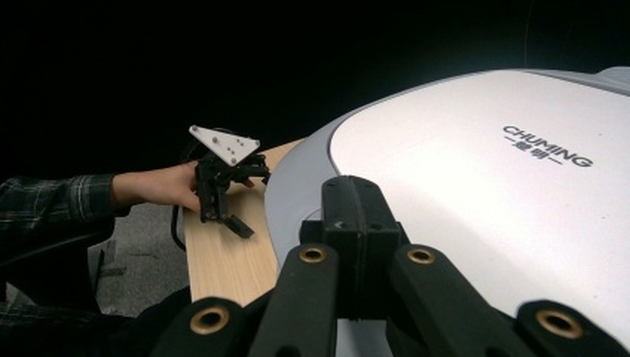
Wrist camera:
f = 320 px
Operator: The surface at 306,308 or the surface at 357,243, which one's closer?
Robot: surface at 306,308
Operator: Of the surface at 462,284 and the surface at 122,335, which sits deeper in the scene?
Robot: surface at 122,335
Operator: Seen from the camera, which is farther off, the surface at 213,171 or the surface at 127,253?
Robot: surface at 127,253
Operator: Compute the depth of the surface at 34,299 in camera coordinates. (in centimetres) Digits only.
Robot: 48.7
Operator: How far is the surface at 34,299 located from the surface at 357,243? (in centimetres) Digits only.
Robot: 62.0
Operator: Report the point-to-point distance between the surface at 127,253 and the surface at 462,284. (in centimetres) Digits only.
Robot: 159.0
